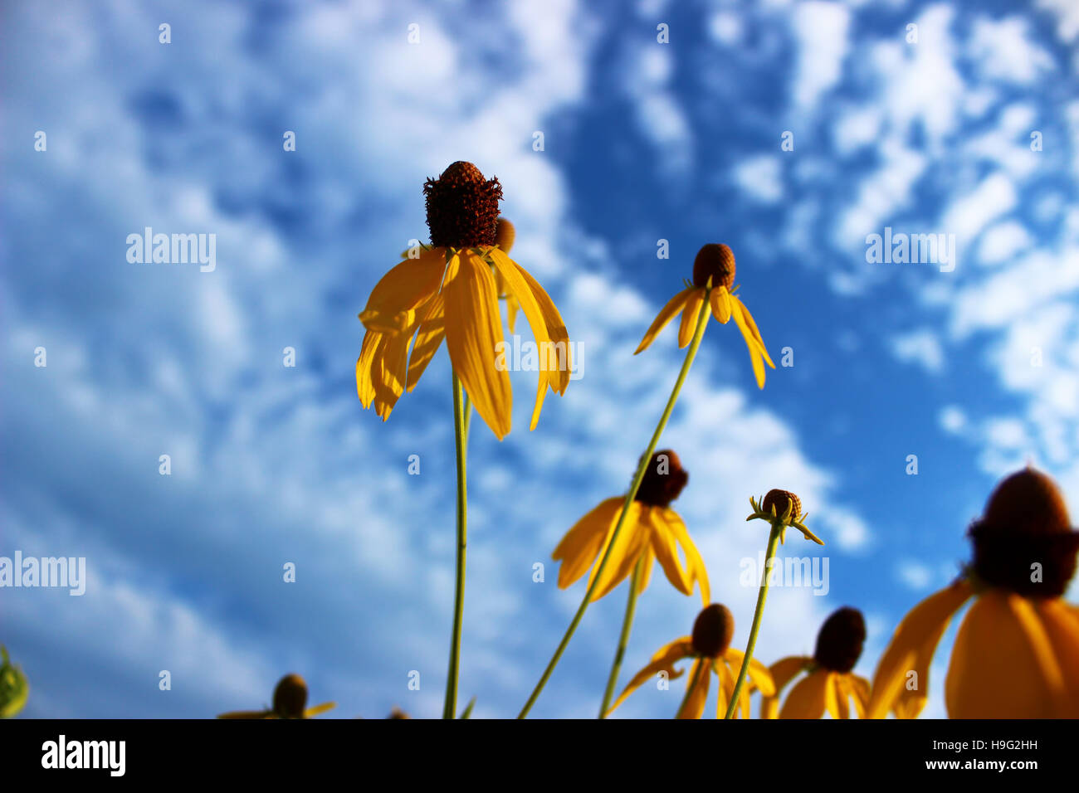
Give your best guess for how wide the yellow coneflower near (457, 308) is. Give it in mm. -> approx. 41 mm
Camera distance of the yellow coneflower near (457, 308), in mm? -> approx. 170 mm
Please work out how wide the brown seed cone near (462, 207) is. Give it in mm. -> approx. 16 mm
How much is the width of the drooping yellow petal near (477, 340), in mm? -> approx. 11 mm
